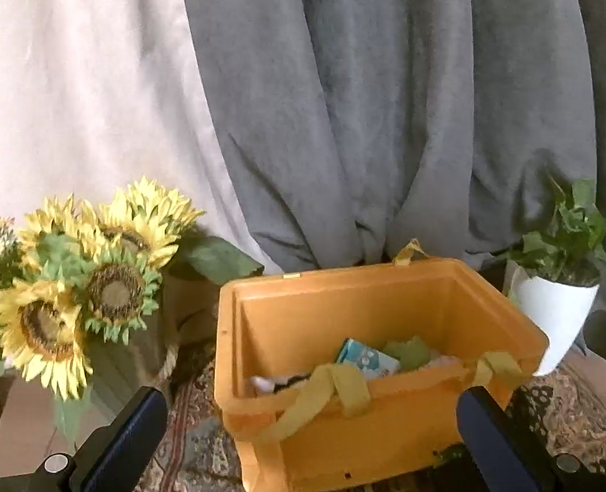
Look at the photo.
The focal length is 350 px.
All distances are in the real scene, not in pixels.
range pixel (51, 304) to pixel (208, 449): 23.8 cm
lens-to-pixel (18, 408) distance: 35.9 cm
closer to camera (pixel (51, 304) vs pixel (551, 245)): pixel (51, 304)
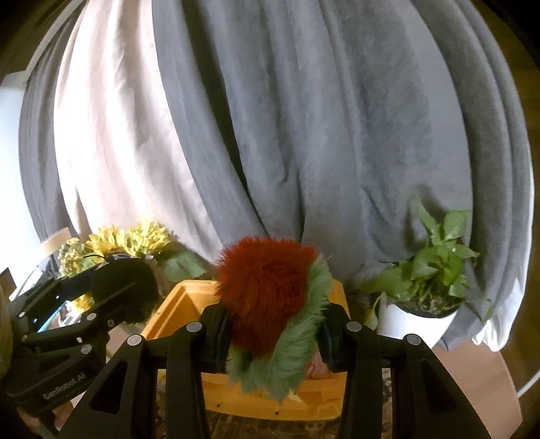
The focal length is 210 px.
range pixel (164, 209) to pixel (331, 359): 42.6 cm
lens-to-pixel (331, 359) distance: 6.8 cm
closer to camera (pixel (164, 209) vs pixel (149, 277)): pixel (149, 277)
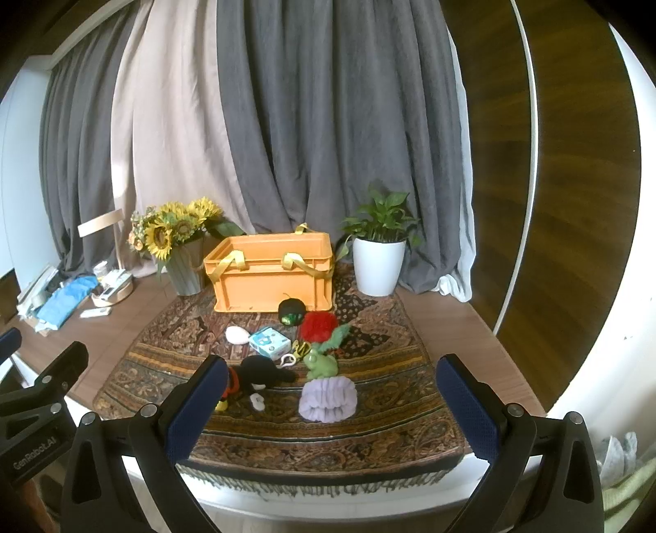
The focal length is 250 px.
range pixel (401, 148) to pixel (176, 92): 72.8 cm
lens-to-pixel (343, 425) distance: 33.2 cm
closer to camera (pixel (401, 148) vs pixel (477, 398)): pixel (477, 398)
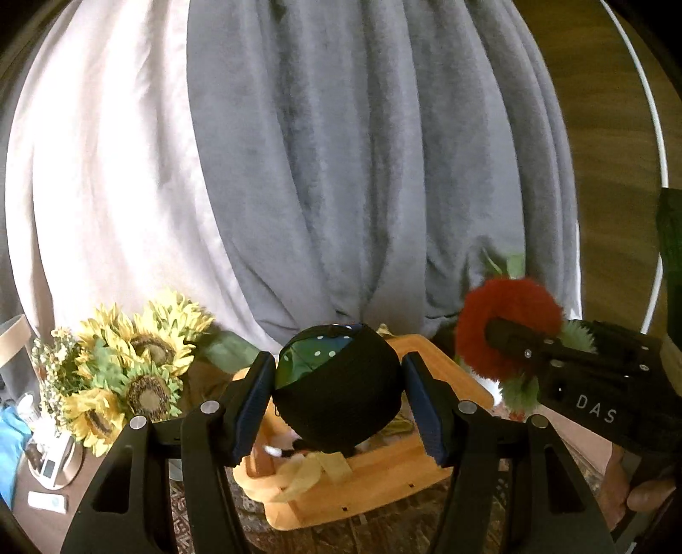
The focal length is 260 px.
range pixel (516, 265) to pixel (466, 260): 10.1 cm
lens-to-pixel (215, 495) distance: 4.2 cm
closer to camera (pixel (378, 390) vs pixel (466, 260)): pixel (378, 390)
